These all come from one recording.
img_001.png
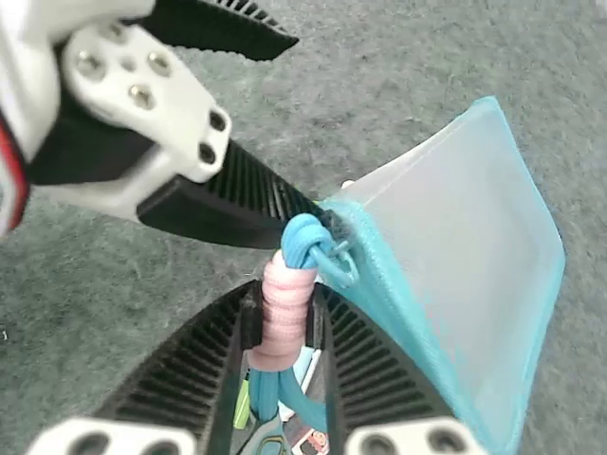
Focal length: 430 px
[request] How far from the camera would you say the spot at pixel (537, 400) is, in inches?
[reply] 11 inches
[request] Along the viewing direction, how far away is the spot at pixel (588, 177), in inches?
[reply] 14 inches
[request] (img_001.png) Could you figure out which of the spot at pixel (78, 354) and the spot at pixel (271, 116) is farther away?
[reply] the spot at pixel (271, 116)
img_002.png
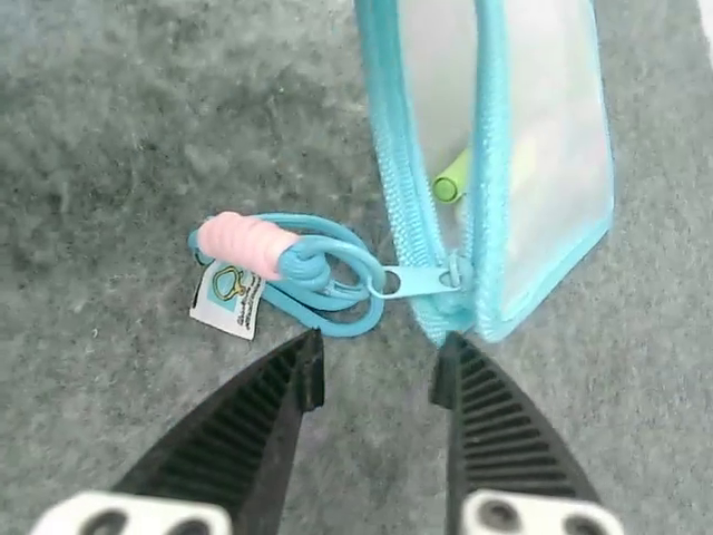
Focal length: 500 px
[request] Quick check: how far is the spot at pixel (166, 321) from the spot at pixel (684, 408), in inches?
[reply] 14 inches
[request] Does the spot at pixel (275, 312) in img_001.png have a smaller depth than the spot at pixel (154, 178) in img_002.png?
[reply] yes
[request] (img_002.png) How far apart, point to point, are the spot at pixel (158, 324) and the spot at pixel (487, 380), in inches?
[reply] 5 inches
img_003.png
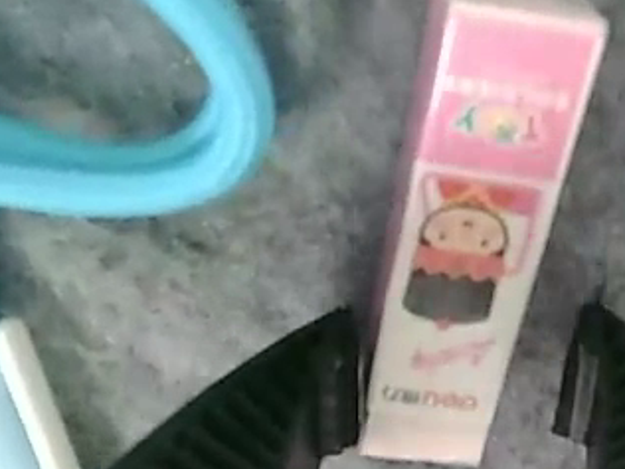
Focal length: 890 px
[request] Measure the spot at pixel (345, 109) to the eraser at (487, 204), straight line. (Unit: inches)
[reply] 1 inch
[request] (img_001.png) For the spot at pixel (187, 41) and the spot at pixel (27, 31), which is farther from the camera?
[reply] the spot at pixel (187, 41)
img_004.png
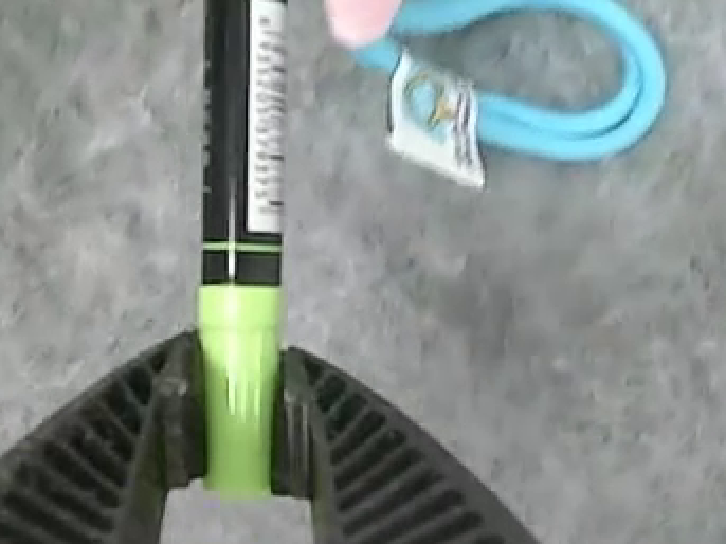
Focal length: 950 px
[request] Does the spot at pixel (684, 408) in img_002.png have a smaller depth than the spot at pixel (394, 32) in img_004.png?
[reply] no
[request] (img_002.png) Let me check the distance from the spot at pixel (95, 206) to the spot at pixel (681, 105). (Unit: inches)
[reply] 17 inches
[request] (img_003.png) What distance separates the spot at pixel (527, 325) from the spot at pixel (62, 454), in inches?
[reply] 3 inches
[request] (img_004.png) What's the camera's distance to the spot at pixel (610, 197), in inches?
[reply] 10 inches
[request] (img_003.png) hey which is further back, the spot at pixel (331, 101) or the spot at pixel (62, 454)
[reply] the spot at pixel (62, 454)
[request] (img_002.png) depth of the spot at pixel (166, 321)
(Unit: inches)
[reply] 7 inches
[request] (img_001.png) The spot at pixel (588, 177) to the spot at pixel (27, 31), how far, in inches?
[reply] 16 inches
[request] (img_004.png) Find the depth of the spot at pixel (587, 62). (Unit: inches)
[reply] 10 inches
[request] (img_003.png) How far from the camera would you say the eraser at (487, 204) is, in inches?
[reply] 4 inches
